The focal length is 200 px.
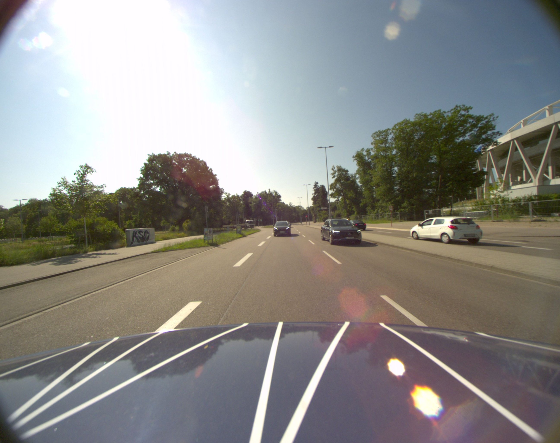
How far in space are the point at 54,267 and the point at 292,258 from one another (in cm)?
1079

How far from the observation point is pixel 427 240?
39.5ft

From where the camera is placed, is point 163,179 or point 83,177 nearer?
point 83,177

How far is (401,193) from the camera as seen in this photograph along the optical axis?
148ft

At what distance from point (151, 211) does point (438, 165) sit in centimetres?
6878

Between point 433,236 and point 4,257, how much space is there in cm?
2173

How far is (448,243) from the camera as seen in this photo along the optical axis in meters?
11.7

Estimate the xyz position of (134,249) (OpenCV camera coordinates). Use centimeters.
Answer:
(-1113, 192, 1489)

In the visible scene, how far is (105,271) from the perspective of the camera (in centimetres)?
783

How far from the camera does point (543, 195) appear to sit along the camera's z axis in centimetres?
2336

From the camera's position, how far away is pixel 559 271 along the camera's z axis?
16.6 ft

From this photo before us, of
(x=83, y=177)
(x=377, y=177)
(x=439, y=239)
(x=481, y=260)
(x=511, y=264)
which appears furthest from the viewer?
(x=377, y=177)

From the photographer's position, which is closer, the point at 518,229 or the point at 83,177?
the point at 83,177

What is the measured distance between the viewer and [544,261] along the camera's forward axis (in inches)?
259

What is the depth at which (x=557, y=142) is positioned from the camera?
170 feet

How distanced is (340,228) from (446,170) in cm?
5186

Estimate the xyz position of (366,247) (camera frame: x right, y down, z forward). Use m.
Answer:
(4.84, 1.37, 11.09)

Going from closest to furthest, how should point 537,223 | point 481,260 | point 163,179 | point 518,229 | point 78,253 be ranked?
1. point 481,260
2. point 78,253
3. point 518,229
4. point 537,223
5. point 163,179

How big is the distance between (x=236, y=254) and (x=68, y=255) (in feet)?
34.9

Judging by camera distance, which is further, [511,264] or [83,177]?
[83,177]

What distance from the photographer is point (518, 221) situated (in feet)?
68.9

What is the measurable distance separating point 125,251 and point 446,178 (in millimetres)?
57745

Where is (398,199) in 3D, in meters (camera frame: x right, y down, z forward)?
(25.99, -5.31, 43.72)
